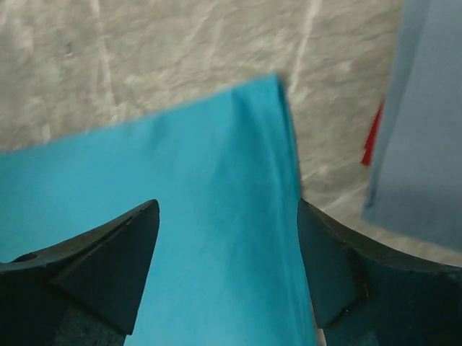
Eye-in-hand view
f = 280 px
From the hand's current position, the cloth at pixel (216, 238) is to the left.
